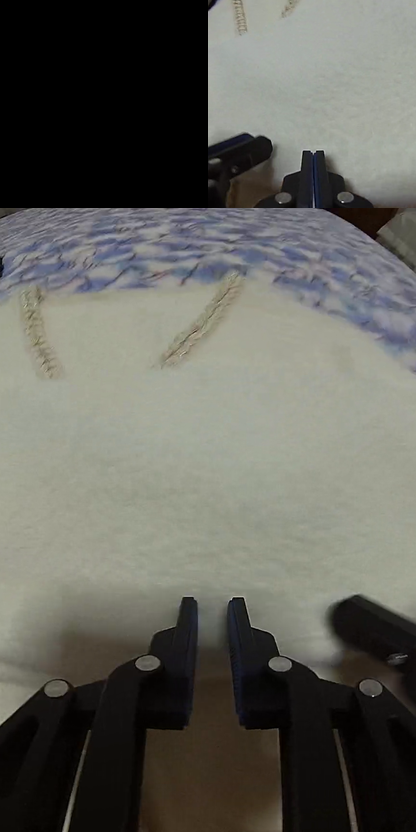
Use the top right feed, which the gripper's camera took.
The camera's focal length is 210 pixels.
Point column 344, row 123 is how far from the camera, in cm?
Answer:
14.9 centimeters.
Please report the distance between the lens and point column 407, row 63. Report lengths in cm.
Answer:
I'd say 13.5 centimeters.
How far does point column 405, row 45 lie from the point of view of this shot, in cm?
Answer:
Its depth is about 14.0 centimeters.
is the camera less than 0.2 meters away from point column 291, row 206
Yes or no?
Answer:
Yes
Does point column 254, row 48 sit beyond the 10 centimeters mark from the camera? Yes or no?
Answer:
Yes
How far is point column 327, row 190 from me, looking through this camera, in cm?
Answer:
It's roughly 8.8 centimeters from the lens.
